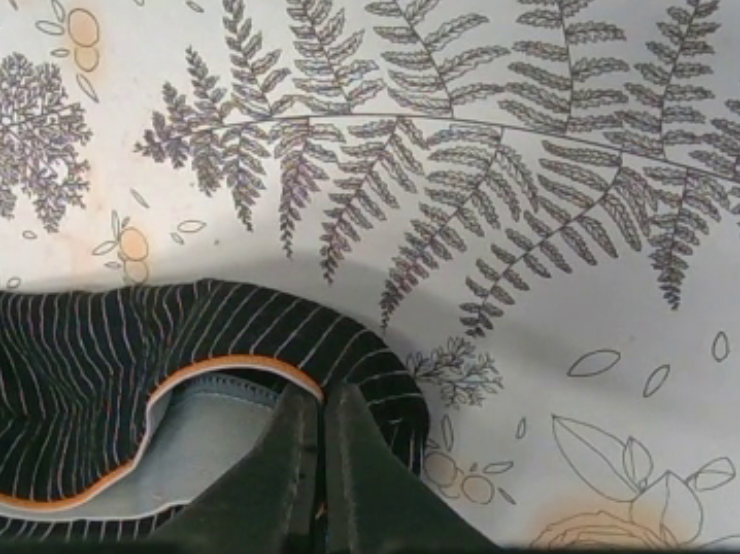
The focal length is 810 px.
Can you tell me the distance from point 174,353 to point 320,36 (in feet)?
0.27

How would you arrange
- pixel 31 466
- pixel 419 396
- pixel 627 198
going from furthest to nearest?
pixel 31 466
pixel 419 396
pixel 627 198

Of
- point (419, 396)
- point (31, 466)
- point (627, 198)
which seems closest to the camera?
point (627, 198)

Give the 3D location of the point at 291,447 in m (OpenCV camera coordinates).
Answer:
(-0.010, 0.023, 0.106)

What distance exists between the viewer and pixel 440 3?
0.570 ft

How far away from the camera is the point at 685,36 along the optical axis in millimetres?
156

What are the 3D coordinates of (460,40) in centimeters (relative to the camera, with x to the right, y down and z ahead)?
(1.9, -5.0, 17.4)

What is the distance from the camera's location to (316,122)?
0.19m

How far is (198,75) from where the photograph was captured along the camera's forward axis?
0.20 metres

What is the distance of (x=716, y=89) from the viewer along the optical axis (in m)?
0.16

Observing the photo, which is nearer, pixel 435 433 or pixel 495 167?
pixel 495 167

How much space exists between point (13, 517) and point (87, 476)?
1.53 inches

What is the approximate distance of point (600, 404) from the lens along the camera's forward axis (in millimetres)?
184

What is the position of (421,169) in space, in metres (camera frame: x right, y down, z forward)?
(0.012, -0.024, 0.186)

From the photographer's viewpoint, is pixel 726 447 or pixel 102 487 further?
pixel 102 487

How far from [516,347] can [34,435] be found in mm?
141

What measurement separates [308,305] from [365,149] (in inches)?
1.53

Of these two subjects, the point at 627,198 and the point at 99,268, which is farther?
the point at 99,268

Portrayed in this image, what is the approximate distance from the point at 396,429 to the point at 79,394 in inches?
4.02

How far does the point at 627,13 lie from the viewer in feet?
0.52

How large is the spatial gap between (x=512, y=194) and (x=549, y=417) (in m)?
0.05

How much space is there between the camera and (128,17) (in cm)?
20.7

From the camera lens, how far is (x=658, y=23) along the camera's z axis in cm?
15.8
